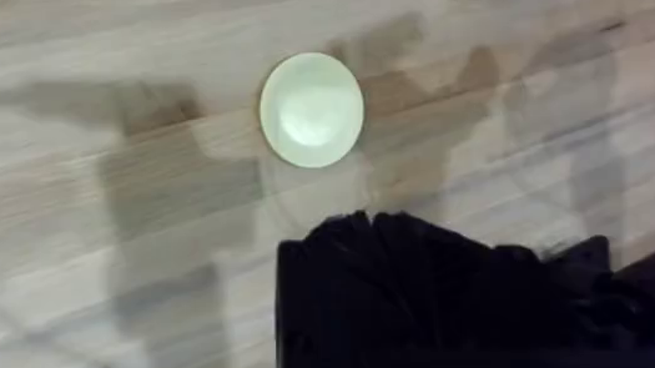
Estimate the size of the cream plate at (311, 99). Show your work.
Physical span ≈ 11.6 cm
Edges: (311, 53), (311, 167)
Apparent span = 167 - 53 = 114 px
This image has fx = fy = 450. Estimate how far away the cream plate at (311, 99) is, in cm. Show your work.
Depth = focal length × physical span / apparent span = 450 × 11.6 / 114 = 45.8 cm
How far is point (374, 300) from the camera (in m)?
0.14
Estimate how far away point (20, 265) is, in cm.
38.8
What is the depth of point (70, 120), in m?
0.39
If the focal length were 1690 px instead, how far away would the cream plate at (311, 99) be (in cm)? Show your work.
Depth = focal length × physical span / apparent span = 1690 × 11.6 / 114 = 172.0 cm
